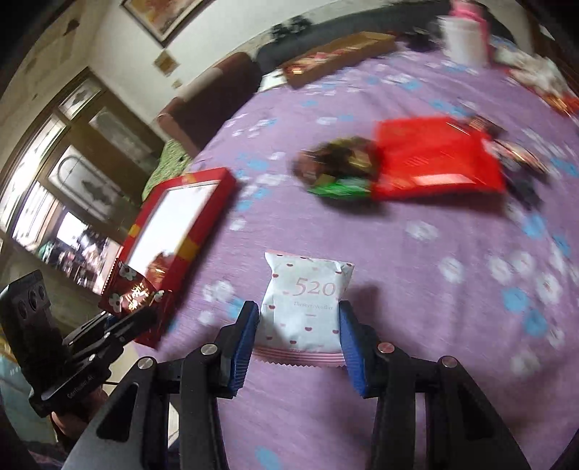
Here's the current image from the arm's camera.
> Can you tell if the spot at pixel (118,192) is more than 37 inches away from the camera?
Yes
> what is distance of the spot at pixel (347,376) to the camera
0.128 meters
